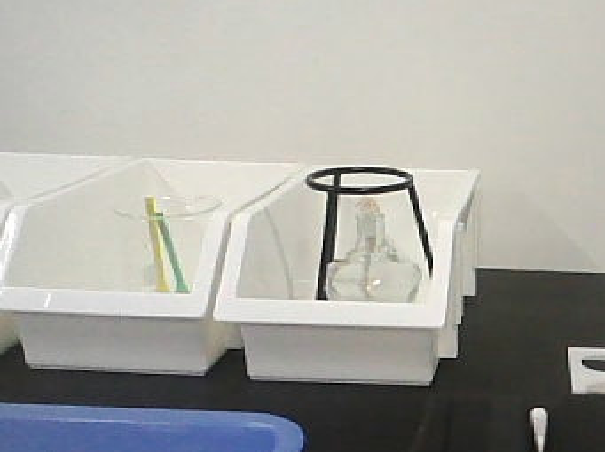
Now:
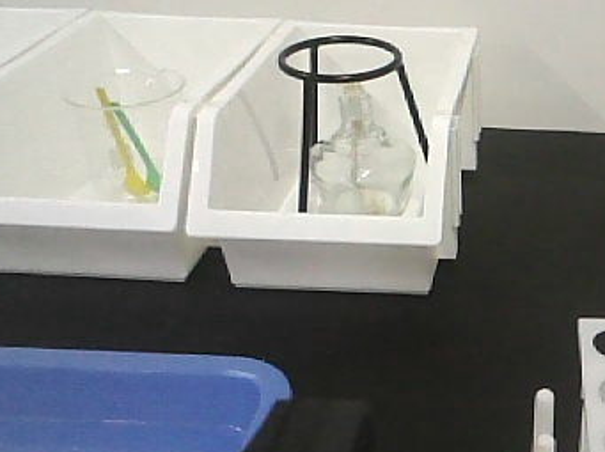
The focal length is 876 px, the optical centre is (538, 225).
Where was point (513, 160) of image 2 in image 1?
[510, 290]
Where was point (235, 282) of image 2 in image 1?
[251, 375]
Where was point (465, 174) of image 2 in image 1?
[466, 298]
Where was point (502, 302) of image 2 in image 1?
[499, 392]
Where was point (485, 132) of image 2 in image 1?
[484, 270]
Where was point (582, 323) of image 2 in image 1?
[572, 350]
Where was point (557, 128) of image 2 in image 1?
[550, 269]
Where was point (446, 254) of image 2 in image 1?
[447, 352]
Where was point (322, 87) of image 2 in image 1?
[342, 201]
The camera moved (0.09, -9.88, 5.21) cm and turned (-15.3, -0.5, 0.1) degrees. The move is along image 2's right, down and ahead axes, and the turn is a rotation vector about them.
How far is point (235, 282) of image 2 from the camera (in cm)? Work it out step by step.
In image 1: (251, 375)
Lens distortion: small
Corrected for the turn = (251, 375) rotated by (15.3, 0.5, -0.1) degrees = (262, 140)
Shift in y = 140 - 282 = -142 px
Pixels from centre = 140 - 225 = -85 px
Depth = (focal length * move down - pixels from centre * move ahead) / shift = (876 * (-9.88) - (-85) * 5.21) / (-142) = (-8654.88 - (-442.85)) / (-142) = -8212.03 / (-142) = 57.8 cm
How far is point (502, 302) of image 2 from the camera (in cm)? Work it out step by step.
In image 1: (499, 392)
Lens distortion: small
Corrected for the turn = (499, 392) rotated by (15.3, 0.5, -0.1) degrees = (507, 156)
Shift in y = 156 - 302 = -146 px
Pixels from centre = 156 - 225 = -69 px
Depth = (focal length * move down - pixels from centre * move ahead) / shift = (876 * (-9.88) - (-69) * 5.21) / (-146) = (-8654.88 - (-359.49)) / (-146) = -8295.39 / (-146) = 56.8 cm
